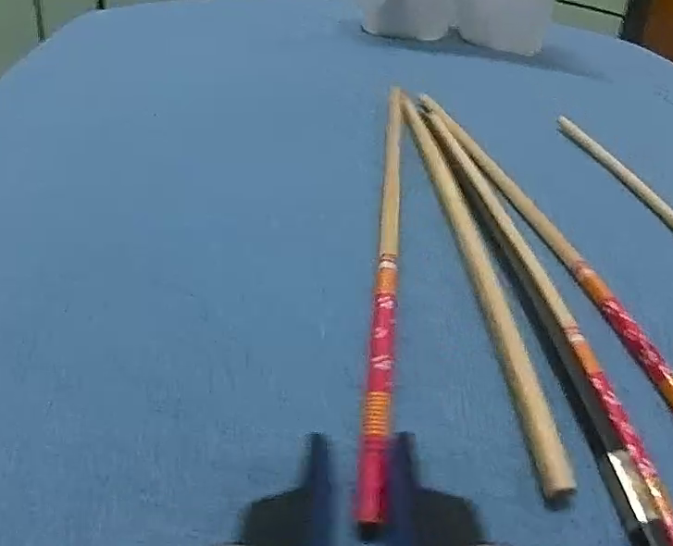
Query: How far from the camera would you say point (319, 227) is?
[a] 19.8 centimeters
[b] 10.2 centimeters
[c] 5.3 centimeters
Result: [a] 19.8 centimeters
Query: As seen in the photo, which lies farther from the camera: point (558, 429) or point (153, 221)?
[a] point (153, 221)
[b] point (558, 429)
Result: [a] point (153, 221)
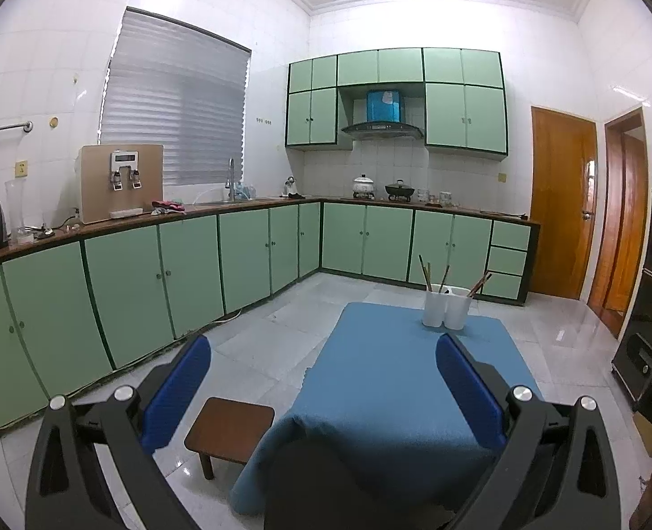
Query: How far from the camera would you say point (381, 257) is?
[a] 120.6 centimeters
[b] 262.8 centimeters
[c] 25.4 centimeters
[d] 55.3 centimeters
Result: [b] 262.8 centimeters
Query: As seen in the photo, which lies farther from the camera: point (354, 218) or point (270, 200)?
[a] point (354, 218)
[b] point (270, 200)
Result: [a] point (354, 218)
